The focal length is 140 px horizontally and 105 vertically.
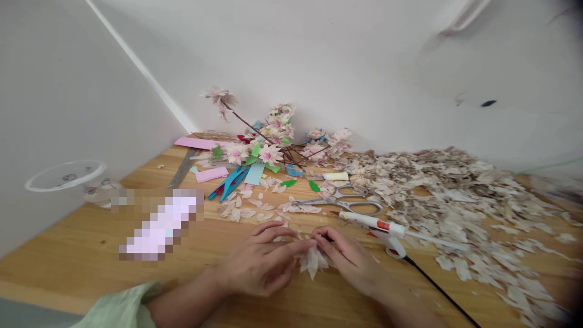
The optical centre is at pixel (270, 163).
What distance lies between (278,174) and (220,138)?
0.993 ft

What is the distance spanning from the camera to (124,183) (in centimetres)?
35.9

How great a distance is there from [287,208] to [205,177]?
243mm

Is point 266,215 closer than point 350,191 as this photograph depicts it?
Yes

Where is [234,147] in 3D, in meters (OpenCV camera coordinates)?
(-0.100, -0.060, 0.401)

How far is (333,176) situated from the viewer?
42.1 centimetres

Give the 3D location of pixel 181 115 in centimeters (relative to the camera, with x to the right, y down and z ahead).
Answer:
(-33.8, -24.5, 54.7)

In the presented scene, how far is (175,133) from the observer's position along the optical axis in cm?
51.5

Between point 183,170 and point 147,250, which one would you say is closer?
point 147,250

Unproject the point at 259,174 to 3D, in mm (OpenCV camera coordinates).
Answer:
(-32, 42, 422)

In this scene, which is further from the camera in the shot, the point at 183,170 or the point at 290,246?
the point at 183,170

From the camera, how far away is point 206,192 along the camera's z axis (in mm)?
348

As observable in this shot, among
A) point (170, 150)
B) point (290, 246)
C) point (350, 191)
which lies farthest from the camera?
point (170, 150)

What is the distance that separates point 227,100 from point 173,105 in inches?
11.07

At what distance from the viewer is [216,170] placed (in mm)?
419

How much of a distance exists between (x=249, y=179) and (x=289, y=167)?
0.129m

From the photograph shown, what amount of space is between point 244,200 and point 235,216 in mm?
53

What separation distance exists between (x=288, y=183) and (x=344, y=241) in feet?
0.729

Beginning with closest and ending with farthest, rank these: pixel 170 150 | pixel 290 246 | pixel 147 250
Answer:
pixel 290 246 < pixel 147 250 < pixel 170 150

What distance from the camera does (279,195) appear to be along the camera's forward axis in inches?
14.60

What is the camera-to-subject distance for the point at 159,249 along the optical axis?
0.274 m

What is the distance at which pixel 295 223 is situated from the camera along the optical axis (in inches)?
12.34

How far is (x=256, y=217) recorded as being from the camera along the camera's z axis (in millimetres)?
313
